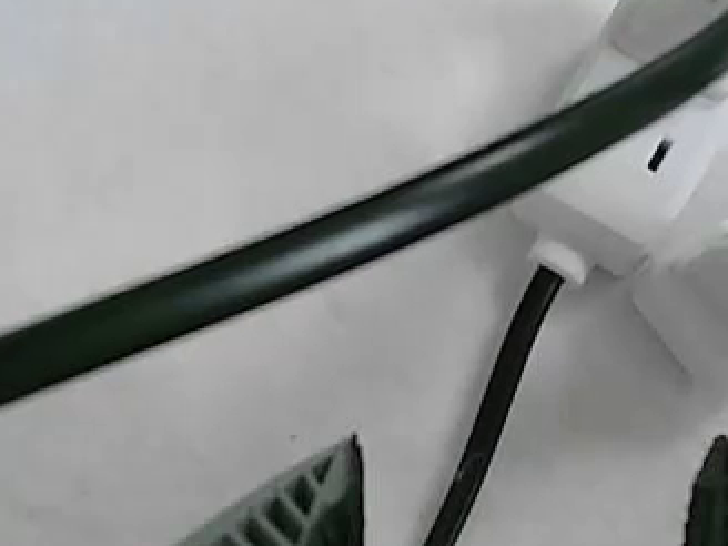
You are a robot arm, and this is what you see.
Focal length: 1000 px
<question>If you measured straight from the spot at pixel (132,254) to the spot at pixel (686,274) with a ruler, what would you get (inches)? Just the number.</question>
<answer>4.3</answer>
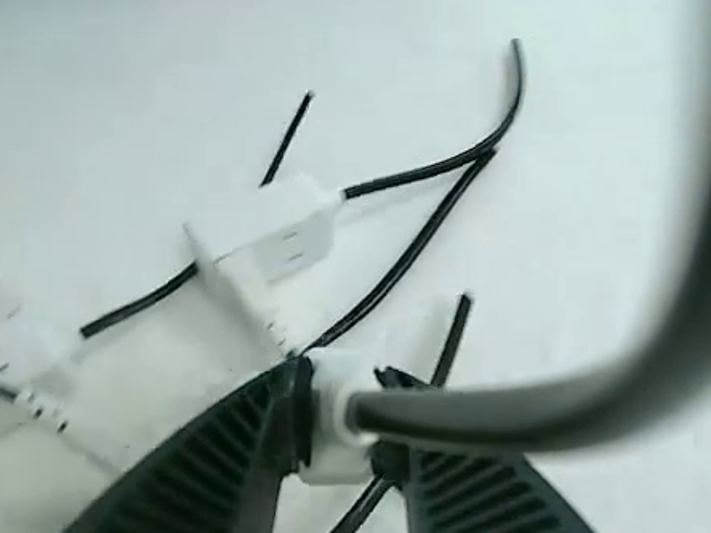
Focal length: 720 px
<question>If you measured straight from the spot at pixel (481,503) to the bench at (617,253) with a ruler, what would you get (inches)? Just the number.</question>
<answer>6.8</answer>
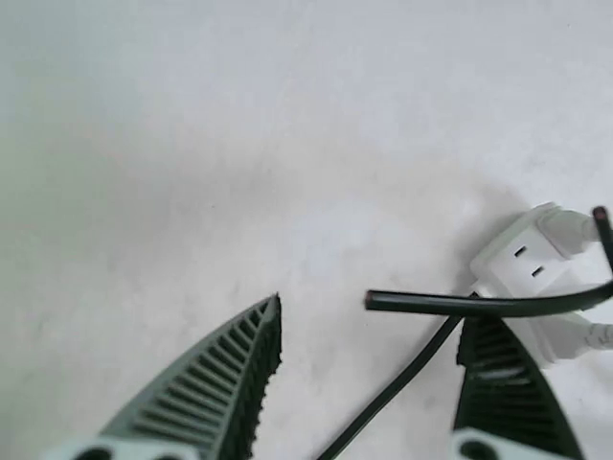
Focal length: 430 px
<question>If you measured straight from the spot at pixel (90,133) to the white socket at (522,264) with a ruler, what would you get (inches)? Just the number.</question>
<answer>8.8</answer>
